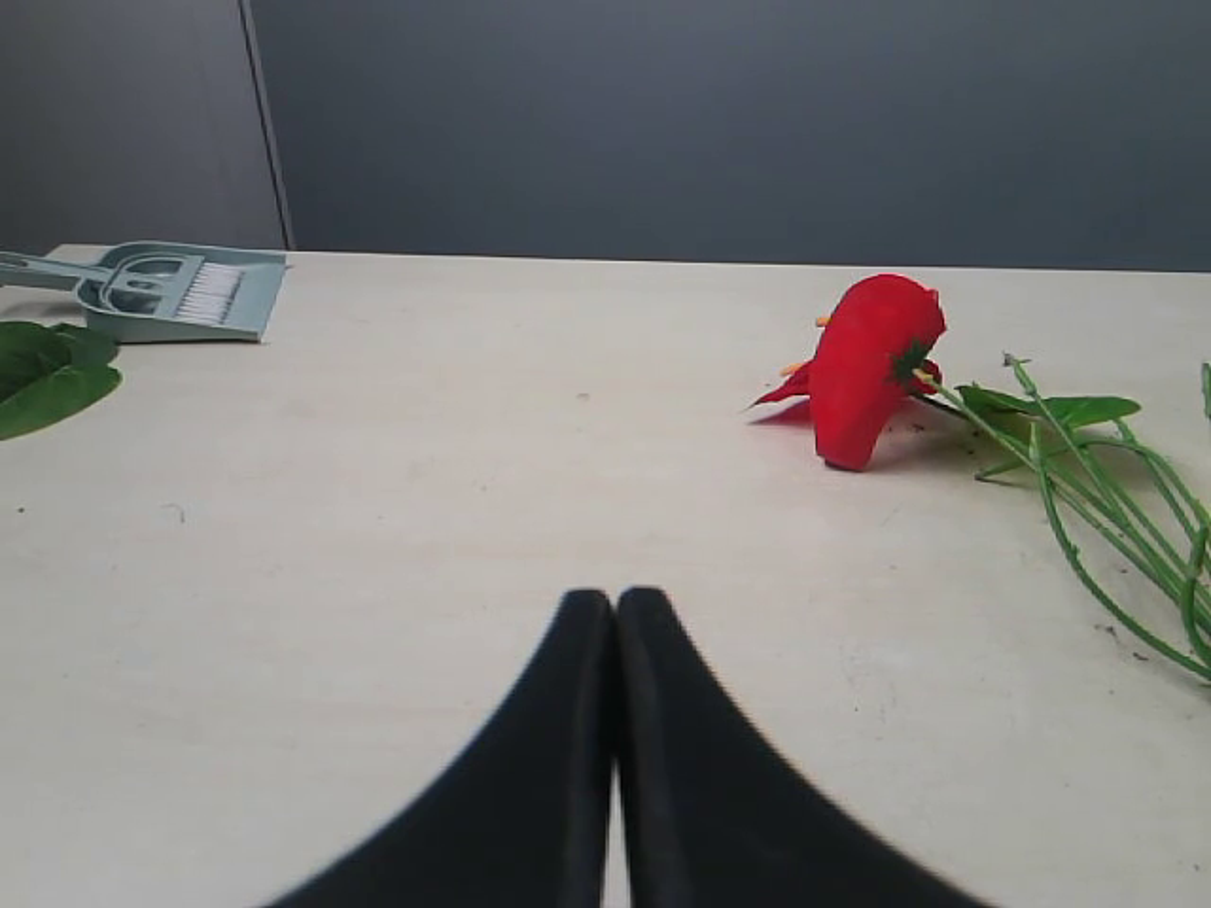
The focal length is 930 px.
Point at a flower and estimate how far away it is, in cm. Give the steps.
Location: (865, 364)
Edge pixels: (814, 429), (934, 290)
Size in pixels = sqrt((934 - 814)^2 + (429 - 290)^2) = 184 px
Actual size ≈ 8.5 cm
Distance from the camera = focal length * actual size / size in pixels = 930 * 8.5 / 184 = 43.0 cm
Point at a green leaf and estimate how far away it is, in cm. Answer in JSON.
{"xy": [50, 383], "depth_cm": 50.1}
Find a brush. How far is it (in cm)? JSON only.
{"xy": [180, 294], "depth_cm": 58.3}
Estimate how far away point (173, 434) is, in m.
0.47
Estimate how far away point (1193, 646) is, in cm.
34.6
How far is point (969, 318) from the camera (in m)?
0.60
